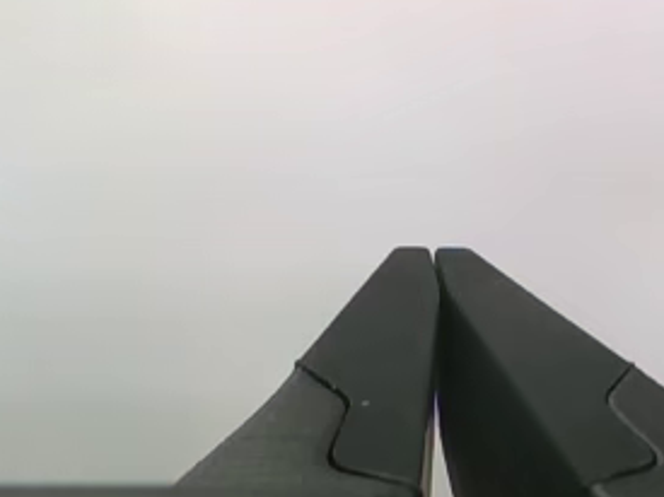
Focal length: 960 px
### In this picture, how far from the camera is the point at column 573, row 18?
Approx. 86.2 centimetres.

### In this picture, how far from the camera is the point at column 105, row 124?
Approx. 91.0 centimetres.

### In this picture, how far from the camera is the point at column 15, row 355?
Approx. 101.7 centimetres.

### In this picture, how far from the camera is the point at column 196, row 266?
Approx. 97.1 centimetres.

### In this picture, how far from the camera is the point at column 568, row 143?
Approx. 91.0 centimetres.

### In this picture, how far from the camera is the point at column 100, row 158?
Approx. 92.4 centimetres.

